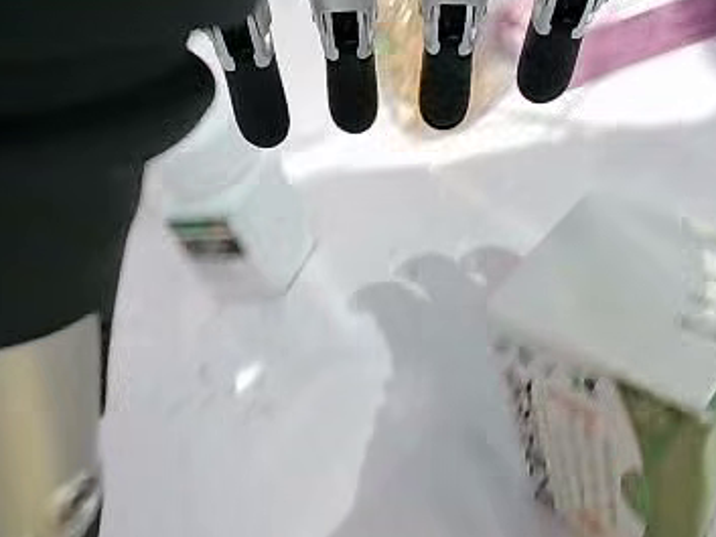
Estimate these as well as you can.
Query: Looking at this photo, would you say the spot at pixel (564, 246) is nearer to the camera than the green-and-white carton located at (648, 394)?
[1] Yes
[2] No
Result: 2
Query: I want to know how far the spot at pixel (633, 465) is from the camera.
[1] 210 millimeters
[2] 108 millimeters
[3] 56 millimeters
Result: 2
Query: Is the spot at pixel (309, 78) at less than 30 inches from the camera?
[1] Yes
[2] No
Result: 1
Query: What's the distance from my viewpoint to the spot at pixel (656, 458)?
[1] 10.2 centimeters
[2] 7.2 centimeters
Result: 1
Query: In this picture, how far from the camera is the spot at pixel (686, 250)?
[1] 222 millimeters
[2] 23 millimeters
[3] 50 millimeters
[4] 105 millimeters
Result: 4
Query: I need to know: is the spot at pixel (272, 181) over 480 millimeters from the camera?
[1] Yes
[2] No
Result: 2
